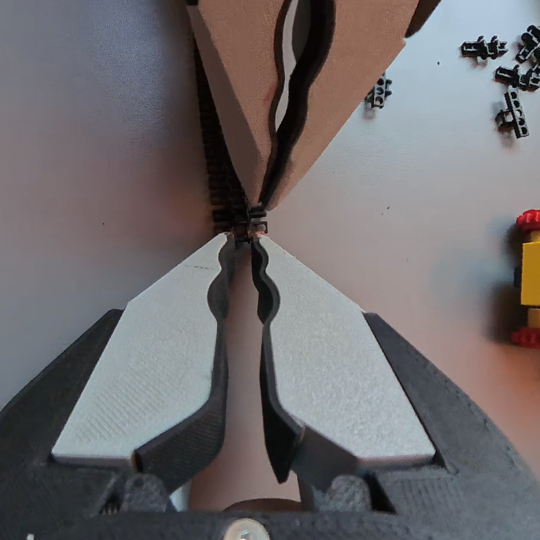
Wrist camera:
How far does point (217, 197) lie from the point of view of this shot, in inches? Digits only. 6.1
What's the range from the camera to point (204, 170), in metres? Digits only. 0.156
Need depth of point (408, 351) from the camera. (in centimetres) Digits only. 8.7
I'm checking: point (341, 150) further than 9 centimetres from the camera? Yep.
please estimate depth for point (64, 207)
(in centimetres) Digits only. 14.5
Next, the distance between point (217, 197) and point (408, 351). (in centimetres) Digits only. 9.7
